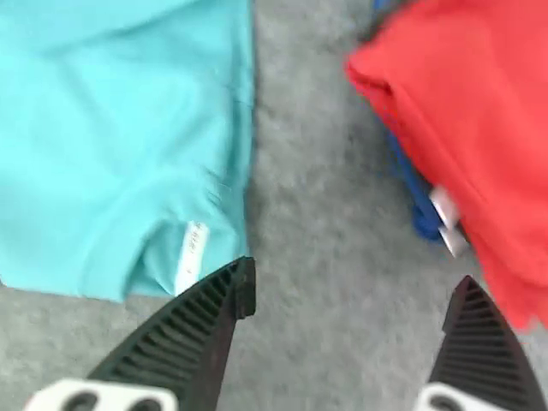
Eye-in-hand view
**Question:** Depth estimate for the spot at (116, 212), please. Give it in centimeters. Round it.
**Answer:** 20 centimeters.

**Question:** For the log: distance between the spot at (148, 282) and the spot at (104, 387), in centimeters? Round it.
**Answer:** 14 centimeters.

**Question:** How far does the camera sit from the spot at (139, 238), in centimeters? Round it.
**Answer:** 19 centimeters.

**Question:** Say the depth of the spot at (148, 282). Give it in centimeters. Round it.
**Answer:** 21 centimeters.

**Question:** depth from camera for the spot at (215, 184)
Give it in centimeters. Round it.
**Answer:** 19 centimeters.

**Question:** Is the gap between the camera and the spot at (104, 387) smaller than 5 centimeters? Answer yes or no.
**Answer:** No.

